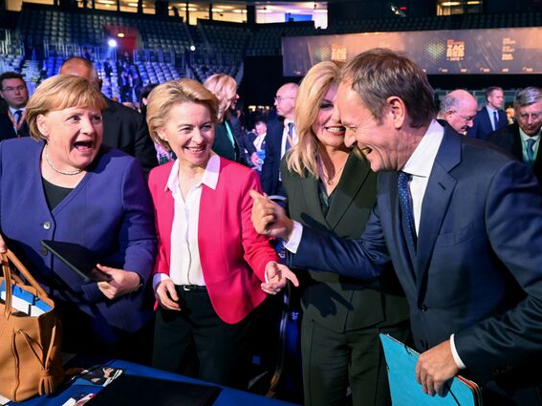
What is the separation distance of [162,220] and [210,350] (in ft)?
1.59

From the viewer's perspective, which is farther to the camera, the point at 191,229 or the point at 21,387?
the point at 191,229

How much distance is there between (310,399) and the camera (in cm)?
184

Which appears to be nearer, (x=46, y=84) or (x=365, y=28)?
(x=46, y=84)

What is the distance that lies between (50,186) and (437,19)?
19634 millimetres

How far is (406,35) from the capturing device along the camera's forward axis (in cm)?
1674

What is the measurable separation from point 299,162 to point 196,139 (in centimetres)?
37

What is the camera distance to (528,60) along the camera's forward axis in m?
15.4

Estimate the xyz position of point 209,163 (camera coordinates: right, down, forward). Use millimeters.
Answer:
(-221, -141, 1969)

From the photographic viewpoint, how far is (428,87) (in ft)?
4.34

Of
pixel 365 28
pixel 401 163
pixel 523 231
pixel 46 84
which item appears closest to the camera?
pixel 523 231

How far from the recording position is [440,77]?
55.0ft

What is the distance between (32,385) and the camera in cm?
145

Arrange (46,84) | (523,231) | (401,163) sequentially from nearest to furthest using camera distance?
1. (523,231)
2. (401,163)
3. (46,84)

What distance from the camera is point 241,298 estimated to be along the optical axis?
1.91 m

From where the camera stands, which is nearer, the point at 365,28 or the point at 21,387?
the point at 21,387

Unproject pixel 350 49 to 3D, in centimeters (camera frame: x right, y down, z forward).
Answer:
(255, -495, 1752)

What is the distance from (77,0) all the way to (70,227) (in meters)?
24.7

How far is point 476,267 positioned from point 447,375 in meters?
0.25

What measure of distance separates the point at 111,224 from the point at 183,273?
0.30 meters

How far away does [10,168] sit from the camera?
1.83 metres

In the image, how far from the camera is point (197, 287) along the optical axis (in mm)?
1914

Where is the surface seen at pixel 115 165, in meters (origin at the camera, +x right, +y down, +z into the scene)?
(-0.52, -0.12, 1.82)
